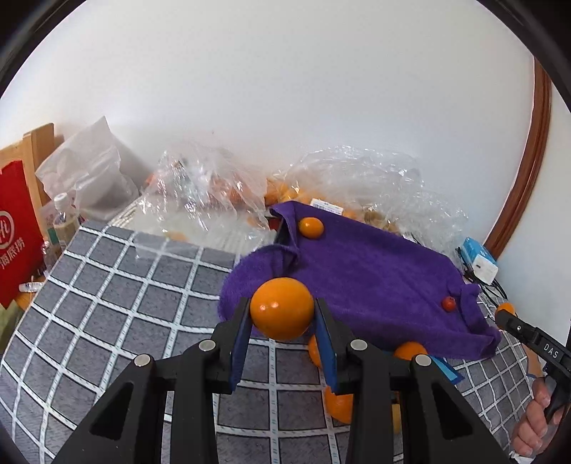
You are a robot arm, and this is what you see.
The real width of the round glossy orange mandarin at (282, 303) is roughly 3.2 cm.
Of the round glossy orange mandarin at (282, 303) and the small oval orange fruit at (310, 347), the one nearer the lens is the round glossy orange mandarin.
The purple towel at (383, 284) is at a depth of 27.4 cm.
